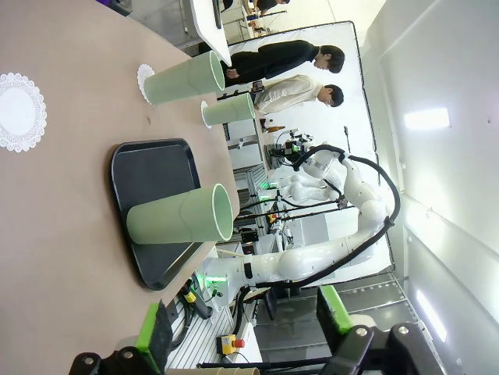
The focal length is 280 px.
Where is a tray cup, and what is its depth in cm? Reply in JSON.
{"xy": [180, 218], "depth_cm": 39.3}
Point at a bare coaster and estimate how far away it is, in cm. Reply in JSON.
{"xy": [19, 109], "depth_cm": 23.7}
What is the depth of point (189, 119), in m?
0.79
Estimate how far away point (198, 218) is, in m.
0.39
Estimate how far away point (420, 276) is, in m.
3.20
